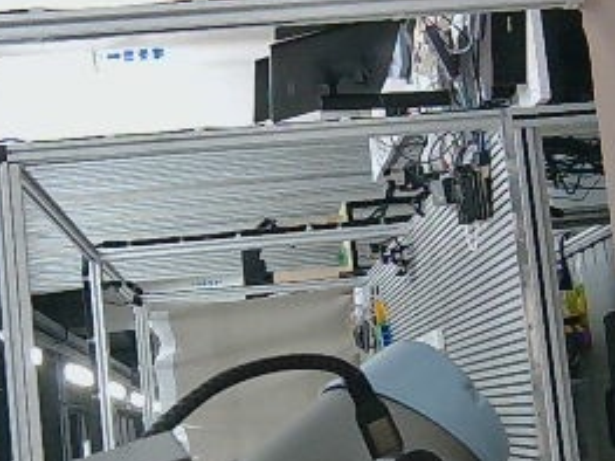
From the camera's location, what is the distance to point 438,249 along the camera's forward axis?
8.976 ft

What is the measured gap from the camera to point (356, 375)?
0.388m

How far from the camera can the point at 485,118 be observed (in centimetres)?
207.2

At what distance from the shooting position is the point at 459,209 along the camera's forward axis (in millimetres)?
2354

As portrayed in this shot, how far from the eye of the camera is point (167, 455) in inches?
11.42

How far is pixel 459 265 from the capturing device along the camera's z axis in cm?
250.5
